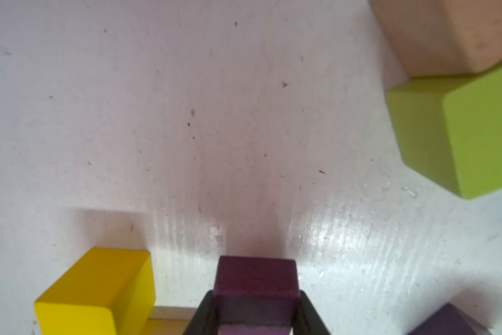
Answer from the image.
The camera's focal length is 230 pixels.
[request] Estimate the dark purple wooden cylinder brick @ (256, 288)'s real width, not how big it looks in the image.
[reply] about 0.03 m
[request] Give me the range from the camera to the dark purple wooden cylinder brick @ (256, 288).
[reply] about 0.08 m
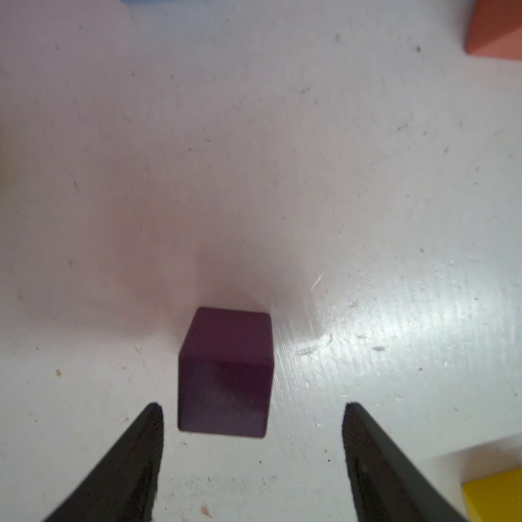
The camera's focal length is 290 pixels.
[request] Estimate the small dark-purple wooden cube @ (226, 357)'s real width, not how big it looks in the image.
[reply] about 0.03 m
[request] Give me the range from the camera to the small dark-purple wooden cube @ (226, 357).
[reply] about 0.09 m
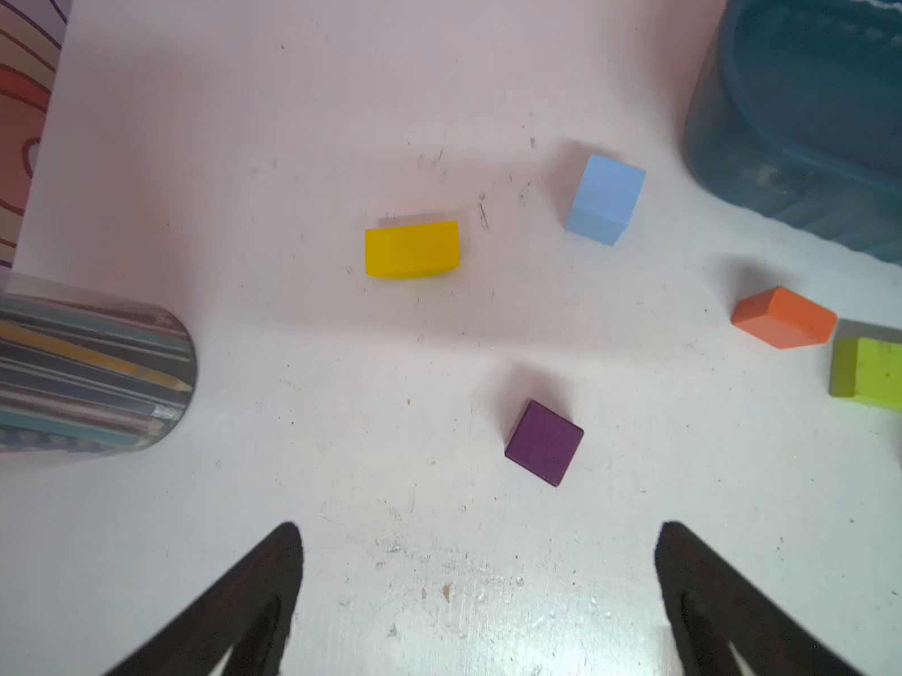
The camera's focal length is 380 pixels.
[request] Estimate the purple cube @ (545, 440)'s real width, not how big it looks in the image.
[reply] about 0.03 m
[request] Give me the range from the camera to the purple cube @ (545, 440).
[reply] about 0.18 m
